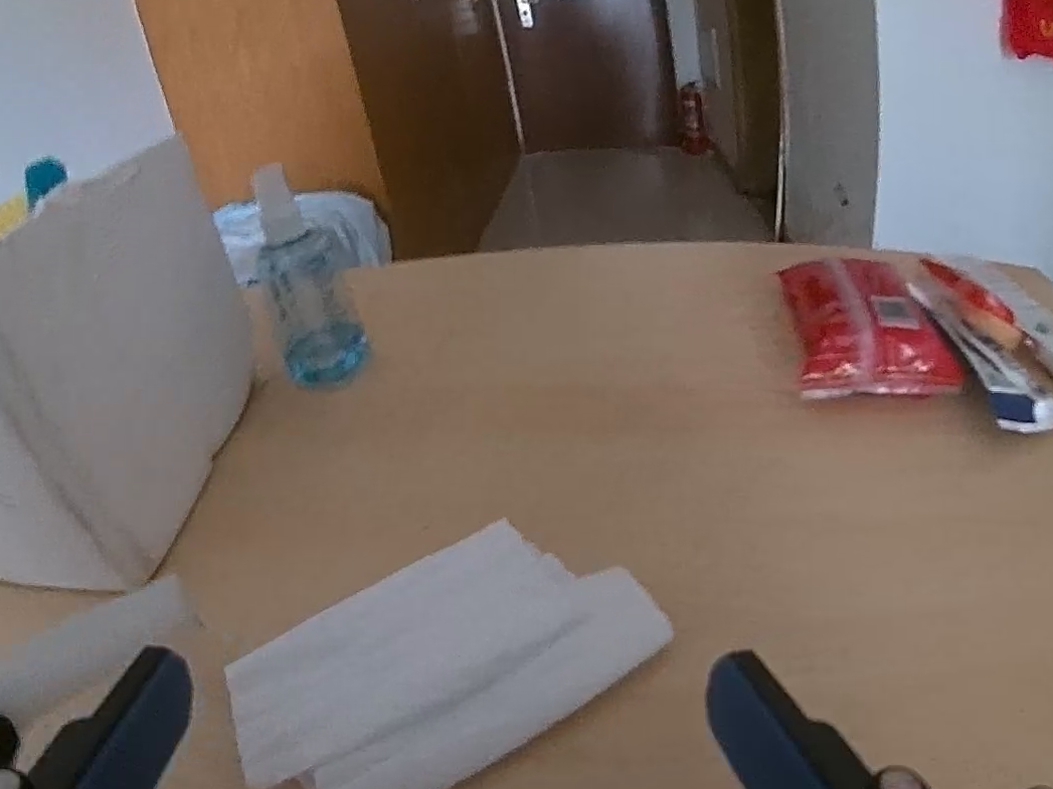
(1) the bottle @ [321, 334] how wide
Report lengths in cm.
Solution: 4.3 cm wide.
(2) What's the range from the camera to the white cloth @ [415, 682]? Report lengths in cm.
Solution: It's about 17.7 cm away.
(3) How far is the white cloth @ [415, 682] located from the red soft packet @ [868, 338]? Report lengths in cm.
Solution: Approximately 23.6 cm.
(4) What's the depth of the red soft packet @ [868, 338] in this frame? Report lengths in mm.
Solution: Looks like 223 mm.
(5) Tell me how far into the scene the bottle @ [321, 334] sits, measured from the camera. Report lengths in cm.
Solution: Close to 32.3 cm.
